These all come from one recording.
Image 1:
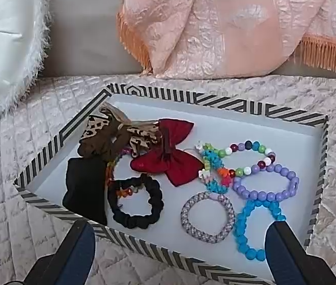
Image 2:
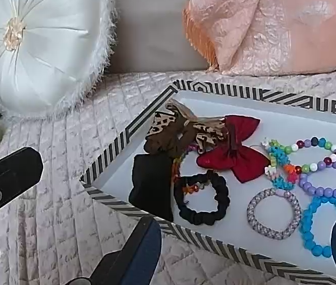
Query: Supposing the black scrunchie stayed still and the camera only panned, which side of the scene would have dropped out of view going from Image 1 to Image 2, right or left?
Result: right
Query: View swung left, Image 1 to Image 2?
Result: yes
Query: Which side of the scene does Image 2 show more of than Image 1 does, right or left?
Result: left
